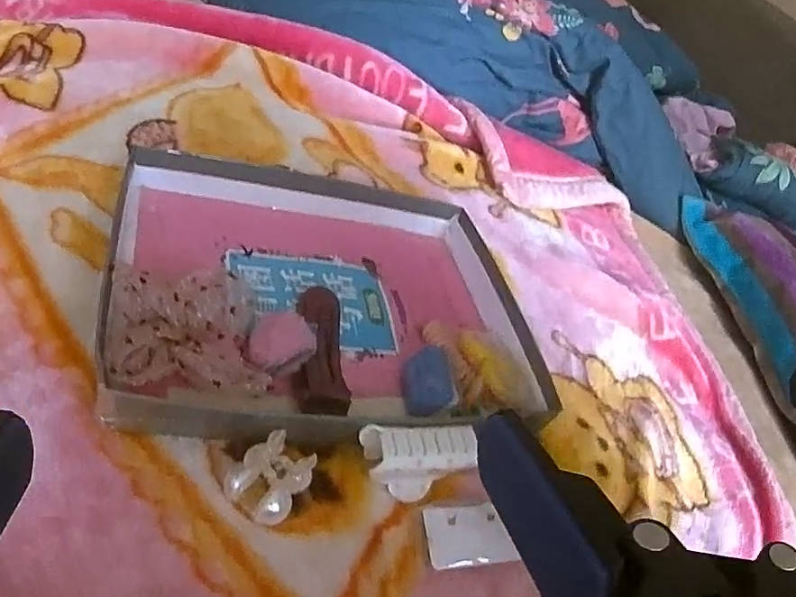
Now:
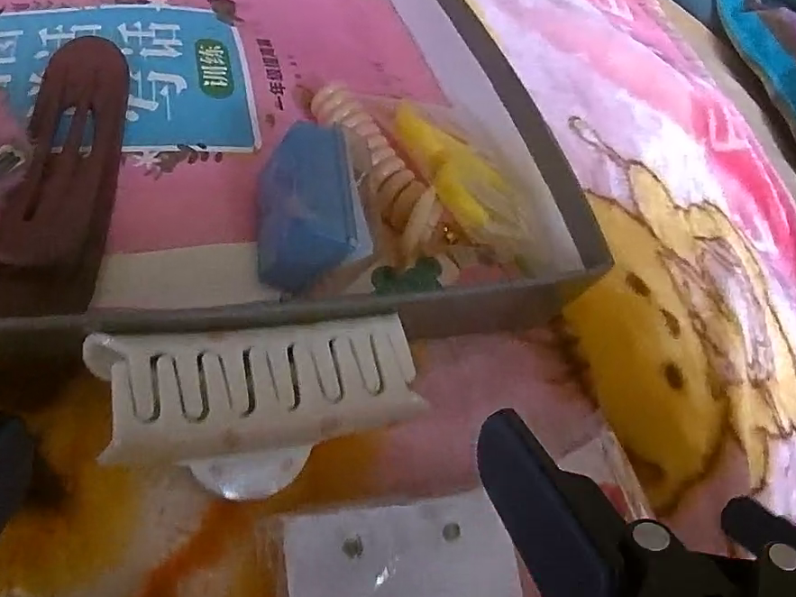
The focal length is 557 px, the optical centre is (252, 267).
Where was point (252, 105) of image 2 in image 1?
[393, 330]
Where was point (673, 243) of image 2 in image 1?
[610, 402]
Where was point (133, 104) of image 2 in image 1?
[341, 325]
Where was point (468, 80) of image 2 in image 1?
[496, 315]
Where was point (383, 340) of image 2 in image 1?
[466, 433]
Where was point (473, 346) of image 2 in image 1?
hidden
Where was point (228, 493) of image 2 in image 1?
[400, 497]
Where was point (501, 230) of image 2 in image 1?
[510, 394]
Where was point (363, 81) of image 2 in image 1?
[443, 316]
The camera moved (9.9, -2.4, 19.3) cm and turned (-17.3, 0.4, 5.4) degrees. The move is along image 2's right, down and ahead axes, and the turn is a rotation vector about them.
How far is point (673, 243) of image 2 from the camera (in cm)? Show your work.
In image 1: (610, 402)
Lens distortion: too large to triangulate
Depth by eye ~ 22.0 cm
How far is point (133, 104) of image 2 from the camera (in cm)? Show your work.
In image 1: (341, 325)
Lens distortion: small
With the camera's turn undone = (341, 325) rotated by (17.3, -0.4, -5.4) degrees = (336, 147)
Parallax in x = 336 - 133 = 203 px
Pixels from centre = 336 - 252 = 84 px
Depth = (focal length * move right - pixels from centre * move ahead) / parallax = (557 * 9.9 - 84 * 19.3) / 203 = (5514.3 - 1621.2) / 203 = 3893.1 / 203 = 19.2 cm
